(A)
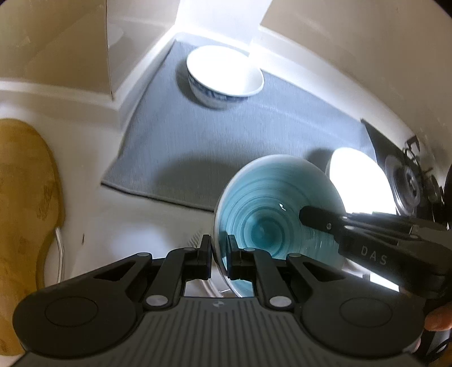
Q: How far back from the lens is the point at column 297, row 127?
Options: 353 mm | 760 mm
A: 353 mm
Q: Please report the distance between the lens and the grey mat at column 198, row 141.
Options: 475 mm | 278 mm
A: 278 mm
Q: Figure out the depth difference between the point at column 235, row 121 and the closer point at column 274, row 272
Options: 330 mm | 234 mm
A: 234 mm
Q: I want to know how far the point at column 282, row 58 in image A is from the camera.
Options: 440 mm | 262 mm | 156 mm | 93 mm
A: 440 mm
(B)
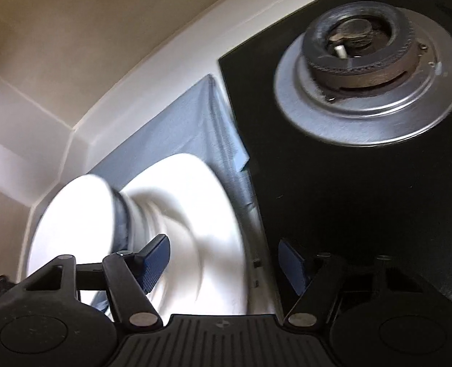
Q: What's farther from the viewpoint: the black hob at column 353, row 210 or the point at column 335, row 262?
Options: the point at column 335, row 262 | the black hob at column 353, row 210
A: the black hob at column 353, row 210
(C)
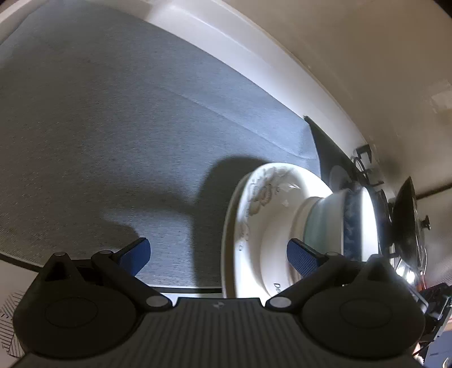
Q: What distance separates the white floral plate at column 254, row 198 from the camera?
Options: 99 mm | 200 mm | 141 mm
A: 200 mm
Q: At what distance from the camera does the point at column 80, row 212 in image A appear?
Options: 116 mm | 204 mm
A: 204 mm
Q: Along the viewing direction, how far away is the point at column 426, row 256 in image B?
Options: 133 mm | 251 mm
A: 133 mm
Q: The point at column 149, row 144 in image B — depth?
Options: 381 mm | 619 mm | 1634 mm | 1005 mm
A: 381 mm
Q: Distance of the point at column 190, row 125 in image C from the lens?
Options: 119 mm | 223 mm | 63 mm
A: 223 mm
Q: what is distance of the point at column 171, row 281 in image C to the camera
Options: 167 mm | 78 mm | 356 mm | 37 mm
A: 167 mm
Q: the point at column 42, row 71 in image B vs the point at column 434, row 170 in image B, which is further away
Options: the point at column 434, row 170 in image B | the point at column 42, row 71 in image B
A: the point at column 42, row 71 in image B
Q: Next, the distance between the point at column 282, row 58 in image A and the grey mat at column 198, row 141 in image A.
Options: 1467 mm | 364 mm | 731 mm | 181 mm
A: 364 mm
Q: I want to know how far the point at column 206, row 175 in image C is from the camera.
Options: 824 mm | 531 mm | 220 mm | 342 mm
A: 220 mm
